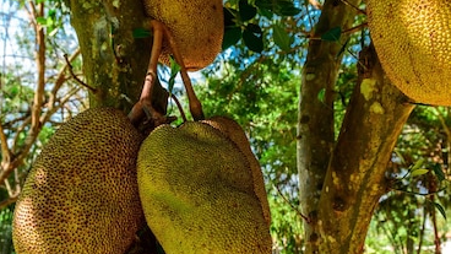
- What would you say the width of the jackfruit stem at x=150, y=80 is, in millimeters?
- 21 mm
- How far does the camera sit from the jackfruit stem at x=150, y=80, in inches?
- 66.5 in
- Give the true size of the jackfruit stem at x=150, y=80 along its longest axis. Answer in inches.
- 7.9 in
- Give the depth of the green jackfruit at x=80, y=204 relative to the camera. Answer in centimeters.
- 160.5 cm
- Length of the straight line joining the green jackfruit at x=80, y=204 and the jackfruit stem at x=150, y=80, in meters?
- 0.279 m
